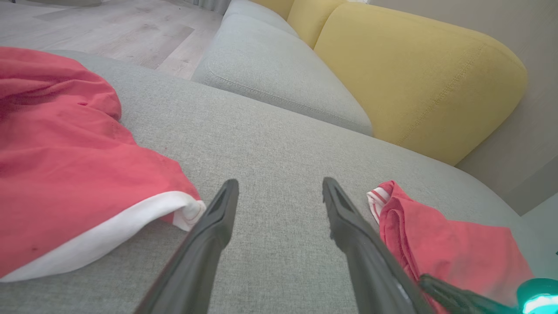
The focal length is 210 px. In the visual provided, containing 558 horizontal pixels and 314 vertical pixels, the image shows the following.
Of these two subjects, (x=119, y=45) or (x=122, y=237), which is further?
(x=119, y=45)

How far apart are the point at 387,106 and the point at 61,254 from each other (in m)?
0.810

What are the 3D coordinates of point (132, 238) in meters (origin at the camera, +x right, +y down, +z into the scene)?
(-0.100, 0.049, 0.142)

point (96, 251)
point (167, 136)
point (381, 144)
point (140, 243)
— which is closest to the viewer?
point (96, 251)

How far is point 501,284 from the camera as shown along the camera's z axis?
0.193 metres

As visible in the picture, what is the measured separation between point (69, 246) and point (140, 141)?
0.123m

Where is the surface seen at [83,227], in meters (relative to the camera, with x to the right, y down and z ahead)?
(-0.104, 0.033, 0.109)

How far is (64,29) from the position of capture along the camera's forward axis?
1.078 m

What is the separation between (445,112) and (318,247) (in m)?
0.629

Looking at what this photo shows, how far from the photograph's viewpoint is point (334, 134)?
15.58 inches

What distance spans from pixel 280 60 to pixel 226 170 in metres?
0.601

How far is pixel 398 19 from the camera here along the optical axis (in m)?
0.779

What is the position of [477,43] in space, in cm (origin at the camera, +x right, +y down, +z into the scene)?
(50.9, -31.6, 51.9)

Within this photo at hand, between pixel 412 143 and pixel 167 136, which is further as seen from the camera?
pixel 412 143

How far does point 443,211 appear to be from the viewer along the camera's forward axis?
0.316 m

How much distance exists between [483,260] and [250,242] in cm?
24.1

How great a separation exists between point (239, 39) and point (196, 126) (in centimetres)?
63.8

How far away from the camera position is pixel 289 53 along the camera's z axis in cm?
84.7

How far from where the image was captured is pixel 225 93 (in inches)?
14.70

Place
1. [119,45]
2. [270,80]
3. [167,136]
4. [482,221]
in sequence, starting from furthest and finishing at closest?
1. [119,45]
2. [270,80]
3. [482,221]
4. [167,136]

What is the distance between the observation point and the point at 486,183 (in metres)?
0.669

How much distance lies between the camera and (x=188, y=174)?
19.6 centimetres

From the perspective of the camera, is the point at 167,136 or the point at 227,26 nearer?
the point at 167,136
